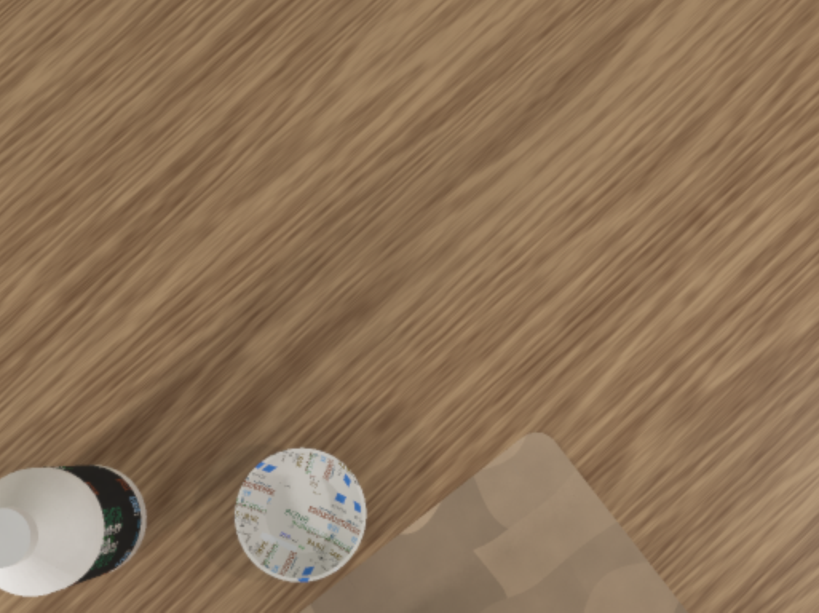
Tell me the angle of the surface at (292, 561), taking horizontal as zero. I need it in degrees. 50 deg.
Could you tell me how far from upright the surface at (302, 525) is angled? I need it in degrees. 90 deg.
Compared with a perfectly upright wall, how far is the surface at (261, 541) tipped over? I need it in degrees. 38 deg.
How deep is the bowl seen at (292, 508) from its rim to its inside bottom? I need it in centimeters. 1.9 cm.
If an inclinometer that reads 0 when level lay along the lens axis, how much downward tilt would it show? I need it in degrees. 84 deg.
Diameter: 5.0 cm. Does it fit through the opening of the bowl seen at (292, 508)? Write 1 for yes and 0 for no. 1
